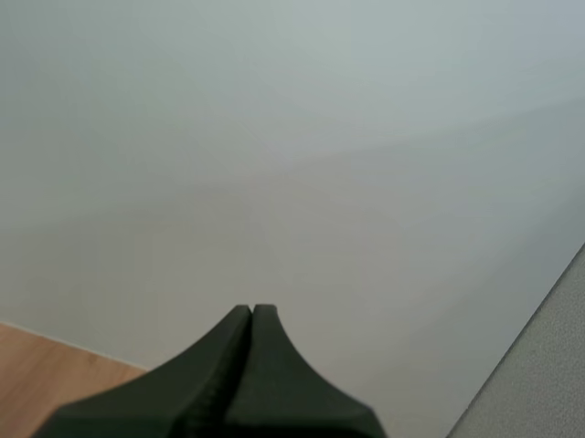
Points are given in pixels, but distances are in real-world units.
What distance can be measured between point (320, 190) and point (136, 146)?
212 mm

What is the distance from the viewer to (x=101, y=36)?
352 mm

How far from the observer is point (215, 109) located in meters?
0.381

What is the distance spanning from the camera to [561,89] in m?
0.394

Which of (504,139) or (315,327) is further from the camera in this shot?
(315,327)

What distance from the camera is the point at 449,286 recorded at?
461 mm

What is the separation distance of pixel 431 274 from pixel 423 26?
28.9 cm

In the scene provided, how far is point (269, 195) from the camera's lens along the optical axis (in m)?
0.414

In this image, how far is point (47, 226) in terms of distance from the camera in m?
0.416

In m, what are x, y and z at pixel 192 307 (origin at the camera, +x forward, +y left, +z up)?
(0.457, 0.132, -0.111)

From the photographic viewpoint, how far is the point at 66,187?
0.402 m

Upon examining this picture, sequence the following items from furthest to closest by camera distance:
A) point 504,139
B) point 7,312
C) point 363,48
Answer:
point 7,312 > point 504,139 > point 363,48

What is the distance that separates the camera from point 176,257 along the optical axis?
43.4 centimetres

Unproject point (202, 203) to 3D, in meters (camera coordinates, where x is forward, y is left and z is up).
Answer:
(0.414, 0.108, 0.023)

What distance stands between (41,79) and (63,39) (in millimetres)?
48

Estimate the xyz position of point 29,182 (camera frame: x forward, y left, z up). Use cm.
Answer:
(39.8, 30.1, 4.5)

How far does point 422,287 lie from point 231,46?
0.366 meters

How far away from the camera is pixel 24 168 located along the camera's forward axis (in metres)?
0.393

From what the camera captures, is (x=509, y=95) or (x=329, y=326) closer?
(x=509, y=95)

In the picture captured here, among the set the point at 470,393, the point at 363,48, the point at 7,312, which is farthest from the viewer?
the point at 470,393

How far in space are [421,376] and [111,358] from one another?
43.4cm

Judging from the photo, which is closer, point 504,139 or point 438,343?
point 504,139

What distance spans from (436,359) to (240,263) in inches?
12.13
